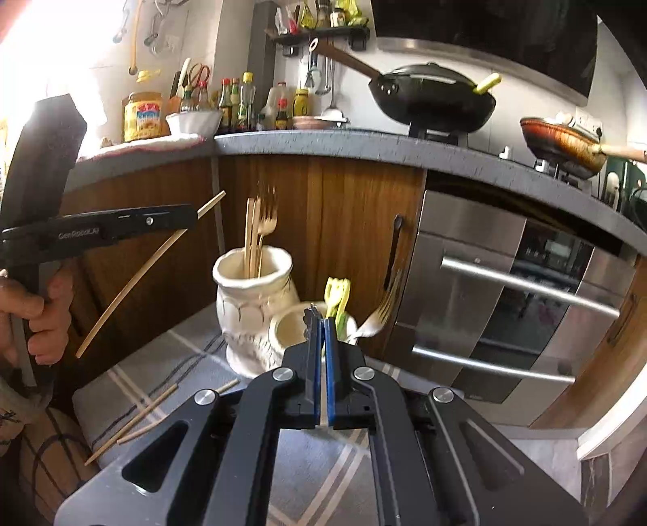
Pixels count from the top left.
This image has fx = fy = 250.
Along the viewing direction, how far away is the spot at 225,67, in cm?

71.9

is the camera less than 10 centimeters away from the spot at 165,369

No

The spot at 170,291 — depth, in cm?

50.5

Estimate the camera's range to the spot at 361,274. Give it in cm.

50.5

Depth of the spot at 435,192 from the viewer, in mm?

380

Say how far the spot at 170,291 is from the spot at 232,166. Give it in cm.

32.7

